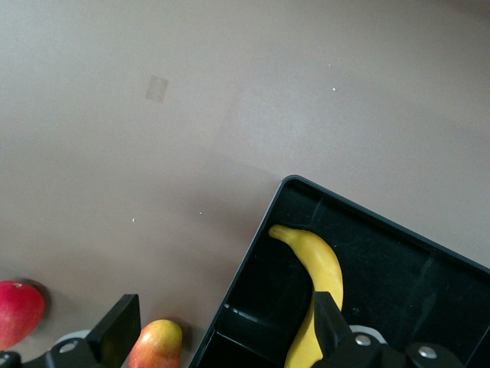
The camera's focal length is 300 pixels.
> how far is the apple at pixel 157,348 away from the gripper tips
23.9 centimeters
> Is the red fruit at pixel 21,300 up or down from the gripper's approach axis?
down
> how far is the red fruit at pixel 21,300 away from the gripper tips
33.5 centimeters
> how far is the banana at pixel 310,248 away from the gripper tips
19.1 centimeters
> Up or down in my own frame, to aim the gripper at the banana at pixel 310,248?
down
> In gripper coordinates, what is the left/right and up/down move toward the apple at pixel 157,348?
9.5 centimeters to the left, 14.1 centimeters down
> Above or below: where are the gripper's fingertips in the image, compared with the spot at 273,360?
above
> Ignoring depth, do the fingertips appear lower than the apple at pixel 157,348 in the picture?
no
